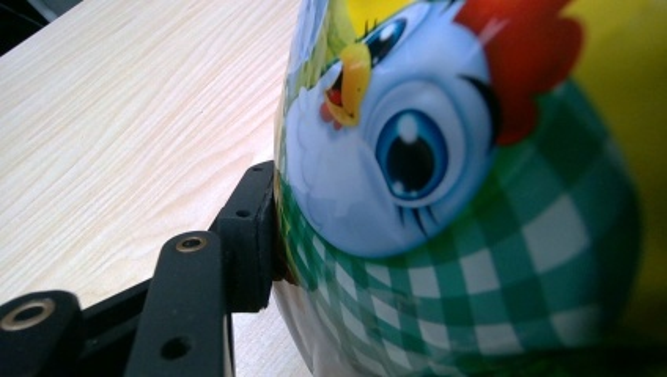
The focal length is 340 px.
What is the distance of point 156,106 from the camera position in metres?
0.260

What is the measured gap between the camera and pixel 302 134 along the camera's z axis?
0.069m

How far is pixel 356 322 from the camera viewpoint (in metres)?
0.067

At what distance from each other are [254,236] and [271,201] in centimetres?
1.3

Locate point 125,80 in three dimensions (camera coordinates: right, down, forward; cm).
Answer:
(-17.7, -9.2, 28.8)

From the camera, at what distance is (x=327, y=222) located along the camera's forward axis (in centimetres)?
6.7

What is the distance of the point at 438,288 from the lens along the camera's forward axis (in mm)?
54

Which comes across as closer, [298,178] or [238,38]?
[298,178]

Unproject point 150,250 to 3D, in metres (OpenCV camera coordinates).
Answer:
(-0.104, 0.035, 0.193)

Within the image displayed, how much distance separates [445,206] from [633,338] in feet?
0.089

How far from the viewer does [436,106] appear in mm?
48

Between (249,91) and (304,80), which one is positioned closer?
(304,80)

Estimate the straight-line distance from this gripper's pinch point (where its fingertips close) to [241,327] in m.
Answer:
0.095

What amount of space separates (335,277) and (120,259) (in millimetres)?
177

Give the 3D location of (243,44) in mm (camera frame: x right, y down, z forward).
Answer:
(-73, -116, 275)

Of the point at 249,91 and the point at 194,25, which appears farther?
the point at 194,25

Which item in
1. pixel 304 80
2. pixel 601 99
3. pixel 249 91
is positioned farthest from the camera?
pixel 249 91

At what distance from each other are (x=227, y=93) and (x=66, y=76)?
7.33 inches

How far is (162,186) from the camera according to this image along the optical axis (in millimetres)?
216

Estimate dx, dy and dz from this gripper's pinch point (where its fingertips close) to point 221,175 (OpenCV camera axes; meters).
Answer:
(-0.079, -0.010, 0.098)

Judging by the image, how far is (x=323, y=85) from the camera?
6.3 cm

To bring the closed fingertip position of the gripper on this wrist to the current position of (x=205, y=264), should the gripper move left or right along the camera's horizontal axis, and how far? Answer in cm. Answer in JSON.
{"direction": "left", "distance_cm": 3.4}

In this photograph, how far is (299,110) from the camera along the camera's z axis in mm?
70

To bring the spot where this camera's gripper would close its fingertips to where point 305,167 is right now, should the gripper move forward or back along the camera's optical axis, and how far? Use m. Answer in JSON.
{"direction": "back", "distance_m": 0.042}

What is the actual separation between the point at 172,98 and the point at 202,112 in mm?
37

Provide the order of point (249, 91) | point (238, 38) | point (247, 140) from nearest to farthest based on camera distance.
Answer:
point (247, 140) < point (249, 91) < point (238, 38)
